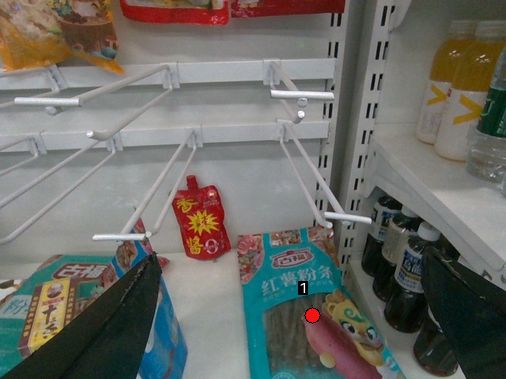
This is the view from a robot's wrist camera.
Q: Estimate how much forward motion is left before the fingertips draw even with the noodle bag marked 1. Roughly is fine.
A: The axial distance from the jaws to the noodle bag marked 1 is 0.24 m.
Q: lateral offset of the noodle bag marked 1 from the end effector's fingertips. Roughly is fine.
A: The lateral offset of the noodle bag marked 1 from the gripper fingertips is 0.07 m to the right.
